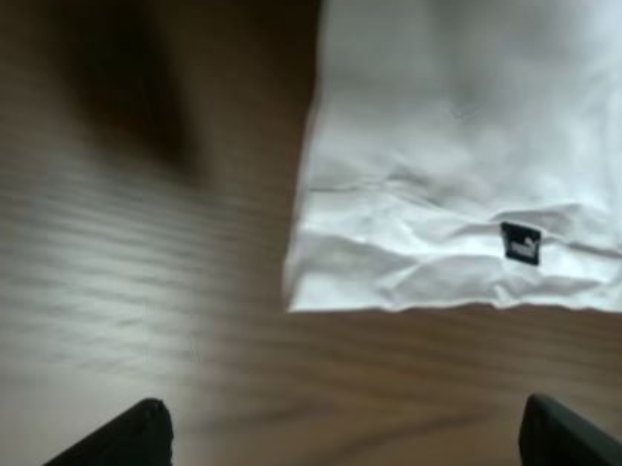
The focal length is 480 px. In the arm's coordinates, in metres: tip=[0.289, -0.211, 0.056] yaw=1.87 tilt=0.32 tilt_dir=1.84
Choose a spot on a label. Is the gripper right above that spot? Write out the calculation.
Label: pixel (520, 242)
Going straight down, the gripper lands at: (269, 271)
Gap right in the image ≈ 0.088 m
Gap up in the image ≈ 0.000 m
Image right, in the arm's axes = (cos(yaw), sin(yaw)) = (cos(1.87), sin(1.87)) = (-0.295, 0.956)
Image up, in the arm's axes = (-sin(yaw), cos(yaw)) = (-0.956, -0.295)
Move = gap right × image right + gap up × image up = 0.088 × (-0.295, 0.956) + 0.000 × (-0.956, -0.295) = (-0.026, 0.084) m
New position = tip + move = (0.289, -0.211) + (-0.026, 0.084) = (0.263, -0.127) m
Length of the move = √((-0.026)² + 0.084²) = 0.088 m
Lined up (within 0.02 m)? 0.088 ≥ 0.02, so no
